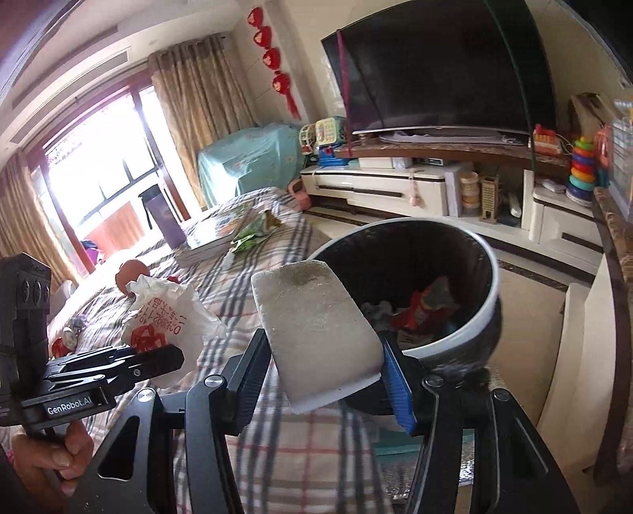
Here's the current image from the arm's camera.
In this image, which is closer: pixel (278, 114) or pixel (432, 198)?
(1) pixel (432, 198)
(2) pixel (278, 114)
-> 1
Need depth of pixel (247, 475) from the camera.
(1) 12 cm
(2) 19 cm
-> 1
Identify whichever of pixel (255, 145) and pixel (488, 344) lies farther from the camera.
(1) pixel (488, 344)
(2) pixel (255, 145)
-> 2
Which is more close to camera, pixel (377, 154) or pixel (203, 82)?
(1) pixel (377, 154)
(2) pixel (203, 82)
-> 1
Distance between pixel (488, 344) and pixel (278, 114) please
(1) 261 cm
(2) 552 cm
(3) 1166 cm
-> 1
